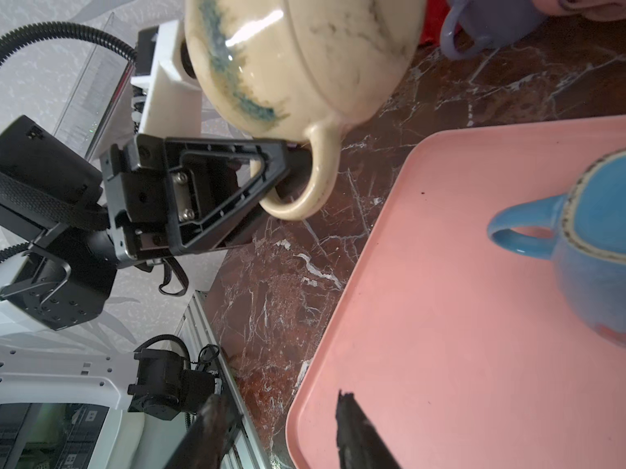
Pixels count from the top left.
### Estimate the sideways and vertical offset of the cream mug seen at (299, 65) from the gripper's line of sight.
Shift 1.0 centimeters to the right and 9.8 centimeters up.

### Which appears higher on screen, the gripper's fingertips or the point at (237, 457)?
The gripper's fingertips are higher in the picture.

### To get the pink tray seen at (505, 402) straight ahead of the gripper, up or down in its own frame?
In the gripper frame, pointing straight at the pink tray seen at (505, 402) requires the gripper to move down.

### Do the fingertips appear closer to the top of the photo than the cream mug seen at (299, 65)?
No.

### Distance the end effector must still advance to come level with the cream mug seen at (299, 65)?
About 6.1 centimeters along the axis.

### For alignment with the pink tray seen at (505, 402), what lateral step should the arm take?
That's 16.5 centimeters to the right.

